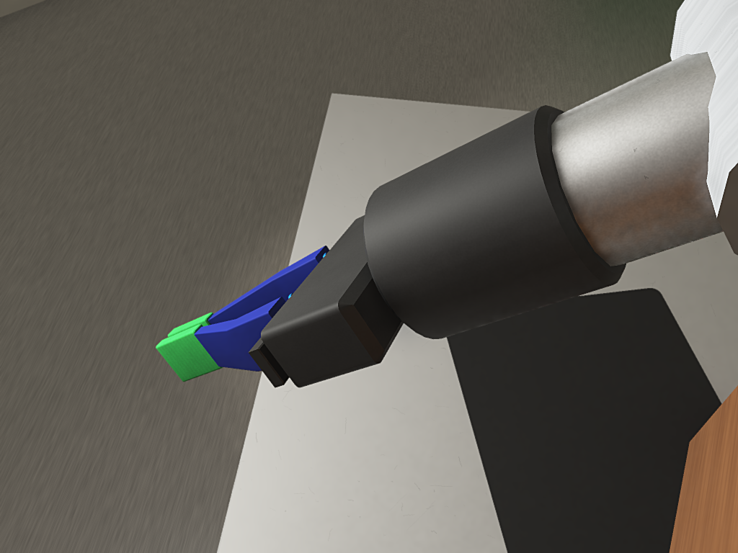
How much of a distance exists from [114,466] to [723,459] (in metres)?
1.462

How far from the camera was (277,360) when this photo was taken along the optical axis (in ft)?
0.844

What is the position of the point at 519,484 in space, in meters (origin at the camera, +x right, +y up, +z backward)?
(0.133, -0.183, -0.608)

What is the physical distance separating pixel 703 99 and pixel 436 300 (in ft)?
0.332

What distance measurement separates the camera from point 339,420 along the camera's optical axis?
2.110ft

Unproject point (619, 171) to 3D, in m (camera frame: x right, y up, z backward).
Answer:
(0.072, 0.030, -0.198)

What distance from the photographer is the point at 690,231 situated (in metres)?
0.203

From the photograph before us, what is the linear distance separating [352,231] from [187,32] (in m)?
2.452

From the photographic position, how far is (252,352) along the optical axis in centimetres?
25.9

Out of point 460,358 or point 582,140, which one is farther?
point 460,358

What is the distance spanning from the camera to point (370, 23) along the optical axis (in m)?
2.583

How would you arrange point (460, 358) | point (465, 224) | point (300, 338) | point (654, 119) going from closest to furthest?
point (654, 119) → point (465, 224) → point (300, 338) → point (460, 358)

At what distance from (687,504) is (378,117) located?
804 mm

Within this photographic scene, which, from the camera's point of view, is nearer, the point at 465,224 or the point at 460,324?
the point at 465,224

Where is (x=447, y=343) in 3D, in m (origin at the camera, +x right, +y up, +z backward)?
(0.080, -0.069, -0.702)

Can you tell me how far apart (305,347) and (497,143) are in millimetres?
98

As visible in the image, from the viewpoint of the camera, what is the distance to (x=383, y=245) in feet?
0.790

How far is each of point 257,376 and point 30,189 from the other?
3.067 feet

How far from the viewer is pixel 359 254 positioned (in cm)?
27.0

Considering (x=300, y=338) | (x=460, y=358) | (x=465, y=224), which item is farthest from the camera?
(x=460, y=358)

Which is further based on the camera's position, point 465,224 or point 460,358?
point 460,358

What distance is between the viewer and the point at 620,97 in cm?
20.5

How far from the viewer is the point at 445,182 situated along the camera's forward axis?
0.754 ft
